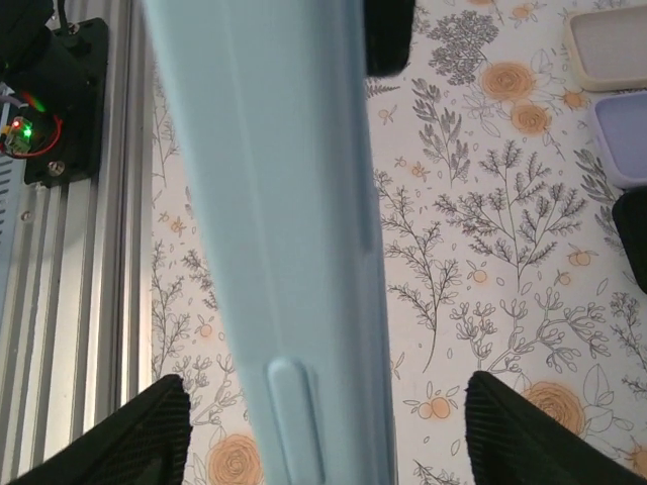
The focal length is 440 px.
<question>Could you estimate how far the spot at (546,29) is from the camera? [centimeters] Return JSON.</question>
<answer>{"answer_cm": 37}</answer>
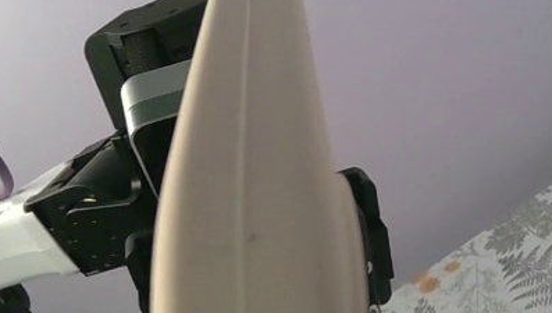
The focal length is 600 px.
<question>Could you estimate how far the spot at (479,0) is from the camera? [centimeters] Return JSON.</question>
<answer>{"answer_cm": 79}</answer>
